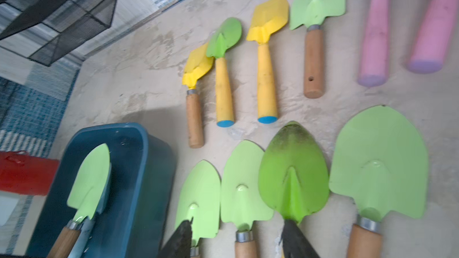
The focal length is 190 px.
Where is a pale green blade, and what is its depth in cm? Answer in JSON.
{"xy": [379, 170], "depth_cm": 17.3}
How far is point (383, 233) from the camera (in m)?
0.171
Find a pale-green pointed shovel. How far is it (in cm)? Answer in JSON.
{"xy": [245, 208], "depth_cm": 22.3}
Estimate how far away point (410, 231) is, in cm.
16.3
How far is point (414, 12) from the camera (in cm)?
21.3
